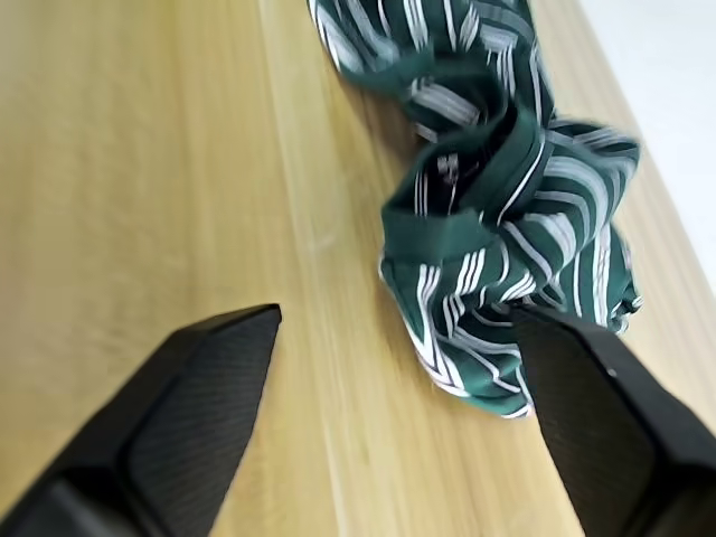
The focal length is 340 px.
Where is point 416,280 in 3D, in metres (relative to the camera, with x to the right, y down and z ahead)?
(0.023, -0.003, 0.143)

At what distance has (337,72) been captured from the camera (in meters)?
0.19

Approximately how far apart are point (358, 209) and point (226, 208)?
0.06 m

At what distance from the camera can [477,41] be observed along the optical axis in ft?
0.63

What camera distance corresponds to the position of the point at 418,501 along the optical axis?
14.3 cm

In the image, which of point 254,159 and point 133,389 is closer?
point 133,389

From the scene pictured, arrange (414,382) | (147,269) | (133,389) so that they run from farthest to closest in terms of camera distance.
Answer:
(414,382) > (147,269) > (133,389)

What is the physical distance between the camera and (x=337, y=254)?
157 millimetres

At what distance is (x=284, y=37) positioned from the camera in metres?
0.18

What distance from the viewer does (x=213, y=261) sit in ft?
0.42

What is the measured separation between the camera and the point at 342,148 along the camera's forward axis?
0.584 ft

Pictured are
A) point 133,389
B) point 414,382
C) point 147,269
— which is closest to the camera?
point 133,389

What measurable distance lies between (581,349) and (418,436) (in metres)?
0.10

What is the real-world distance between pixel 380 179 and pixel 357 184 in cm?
1.6

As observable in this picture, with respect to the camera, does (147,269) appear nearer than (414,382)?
Yes

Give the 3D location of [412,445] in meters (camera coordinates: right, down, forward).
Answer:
(0.022, 0.070, 0.150)

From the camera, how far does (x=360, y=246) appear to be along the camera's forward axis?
0.540 ft

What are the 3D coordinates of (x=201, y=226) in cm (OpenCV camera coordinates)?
(-6.1, -2.3, 12.9)

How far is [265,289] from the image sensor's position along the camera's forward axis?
135mm

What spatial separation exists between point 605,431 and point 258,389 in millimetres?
77

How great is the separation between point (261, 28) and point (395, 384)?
192 mm

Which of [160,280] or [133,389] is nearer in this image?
[133,389]

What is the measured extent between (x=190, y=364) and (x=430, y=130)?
18.3cm
